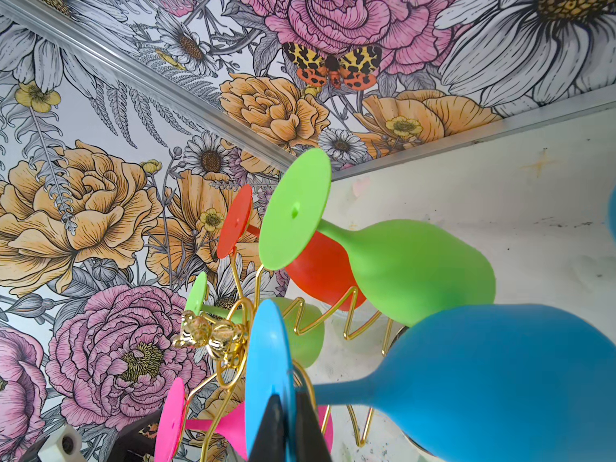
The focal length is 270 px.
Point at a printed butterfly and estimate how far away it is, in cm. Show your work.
Position in the image: (351, 68)
Edge pixels: (296, 65), (376, 68)
Span in the image = √((376 − 296)² + (68 − 65)²) = 80 px
Real span ≈ 13.2 cm
Distance from the camera = focal length × real span / span in the image = 270 × 13.2 / 80 = 44.5 cm
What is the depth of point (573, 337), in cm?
11.6
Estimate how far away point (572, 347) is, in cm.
11.3
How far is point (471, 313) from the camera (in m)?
0.135
